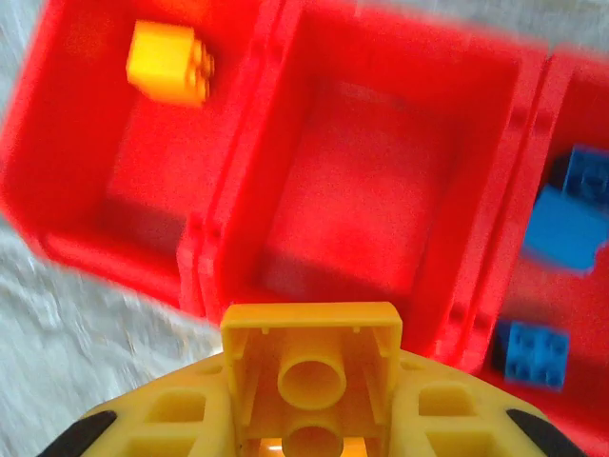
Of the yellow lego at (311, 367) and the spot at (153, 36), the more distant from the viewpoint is the spot at (153, 36).
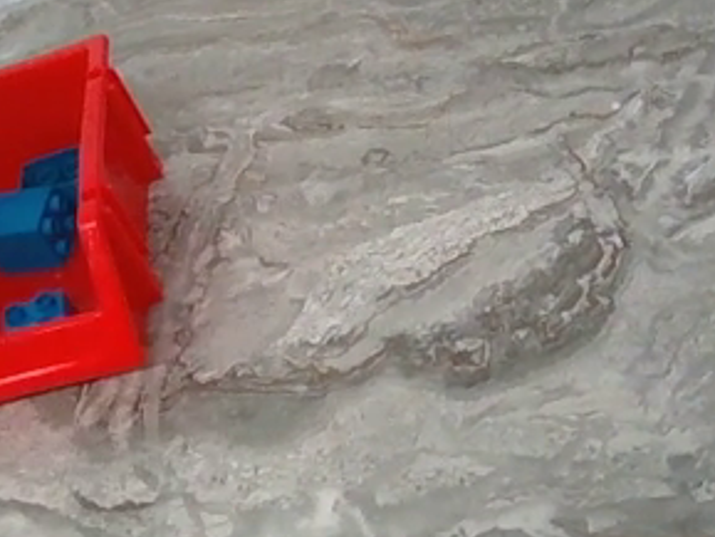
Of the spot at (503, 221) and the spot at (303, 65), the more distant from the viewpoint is the spot at (303, 65).
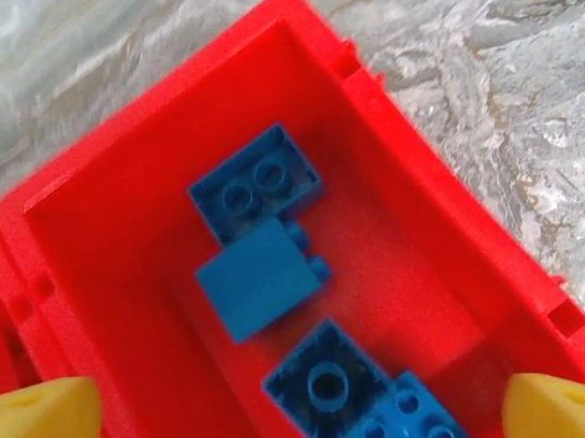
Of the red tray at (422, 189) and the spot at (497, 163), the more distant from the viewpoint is the spot at (497, 163).
